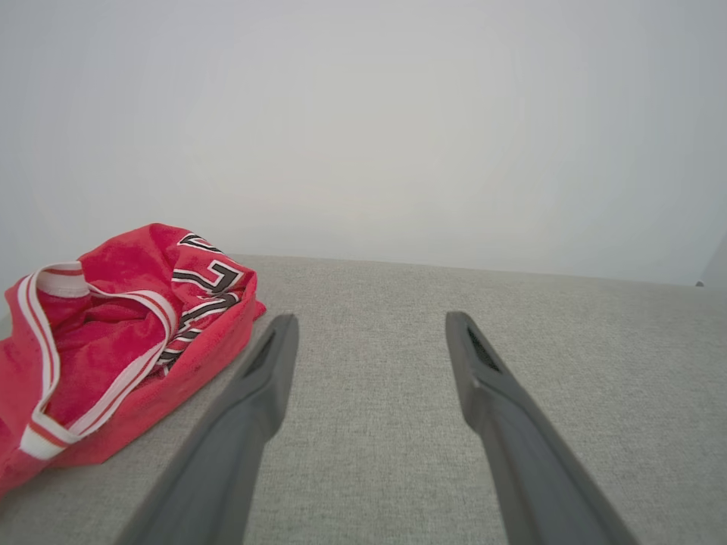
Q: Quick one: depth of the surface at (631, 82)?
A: 48.1 centimeters
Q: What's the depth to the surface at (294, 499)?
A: 20.5 centimeters
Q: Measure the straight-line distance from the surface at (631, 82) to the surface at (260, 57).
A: 49.7 centimeters
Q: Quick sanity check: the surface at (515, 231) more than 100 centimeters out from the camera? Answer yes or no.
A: no
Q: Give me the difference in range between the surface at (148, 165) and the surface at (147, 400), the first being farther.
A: 29.6 centimeters
